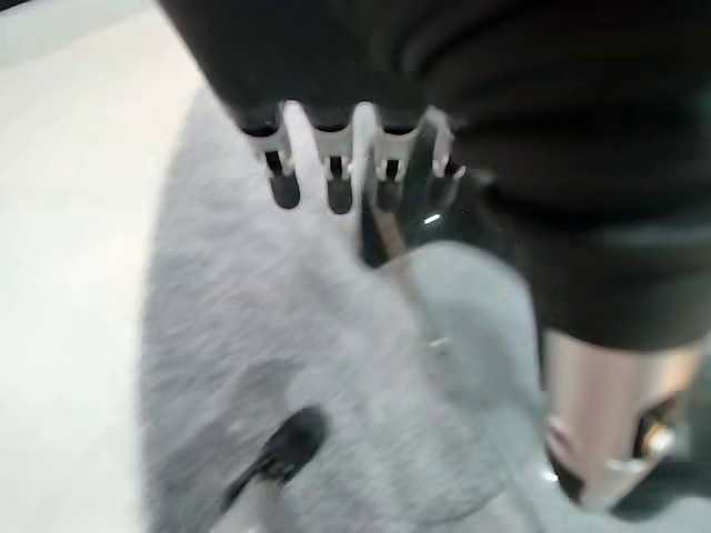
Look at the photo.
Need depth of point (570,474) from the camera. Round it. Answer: 3 in
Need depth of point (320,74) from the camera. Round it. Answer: 3 in
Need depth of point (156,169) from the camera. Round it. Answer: 28 in
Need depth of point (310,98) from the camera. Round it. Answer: 3 in
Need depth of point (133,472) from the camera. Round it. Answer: 20 in
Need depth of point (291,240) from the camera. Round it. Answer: 28 in
